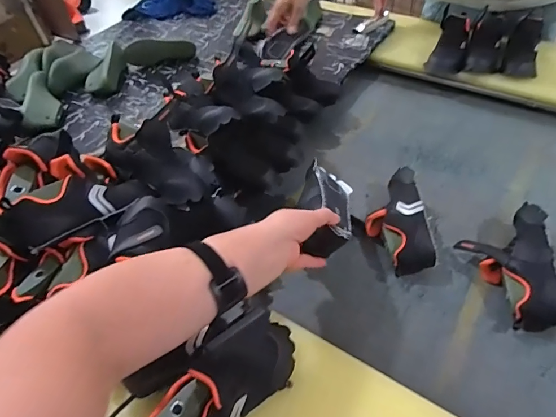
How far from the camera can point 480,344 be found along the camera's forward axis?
1.900 feet

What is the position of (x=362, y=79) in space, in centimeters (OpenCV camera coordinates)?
(22.5, -34.1, 105.5)

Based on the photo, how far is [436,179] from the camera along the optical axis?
0.826 meters

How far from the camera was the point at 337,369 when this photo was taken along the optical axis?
0.507 meters

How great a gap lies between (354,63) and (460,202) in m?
0.473

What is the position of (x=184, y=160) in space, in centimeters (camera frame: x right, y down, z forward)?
(-16.4, -8.5, 70.3)

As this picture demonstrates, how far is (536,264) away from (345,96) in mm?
587

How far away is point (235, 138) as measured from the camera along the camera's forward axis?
707mm

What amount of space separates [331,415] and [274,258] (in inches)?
7.90

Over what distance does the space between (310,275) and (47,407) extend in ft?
1.493

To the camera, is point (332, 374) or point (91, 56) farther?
point (91, 56)

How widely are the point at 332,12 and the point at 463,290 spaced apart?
3.145 ft

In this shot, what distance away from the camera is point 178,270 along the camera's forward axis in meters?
0.370

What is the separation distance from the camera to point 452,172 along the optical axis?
0.836 m

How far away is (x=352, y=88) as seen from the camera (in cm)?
103.6

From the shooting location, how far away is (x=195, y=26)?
119.8 cm

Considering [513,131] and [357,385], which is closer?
[357,385]

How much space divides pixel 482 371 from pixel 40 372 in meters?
0.529

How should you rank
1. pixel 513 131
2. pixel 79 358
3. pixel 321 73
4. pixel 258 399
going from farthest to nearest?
pixel 321 73 → pixel 513 131 → pixel 258 399 → pixel 79 358

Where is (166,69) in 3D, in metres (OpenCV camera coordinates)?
(-0.291, -0.365, 1.038)

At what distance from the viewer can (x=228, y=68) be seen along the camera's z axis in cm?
71.0

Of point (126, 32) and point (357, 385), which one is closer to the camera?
point (357, 385)

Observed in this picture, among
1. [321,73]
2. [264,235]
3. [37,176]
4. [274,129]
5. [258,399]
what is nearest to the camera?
[264,235]
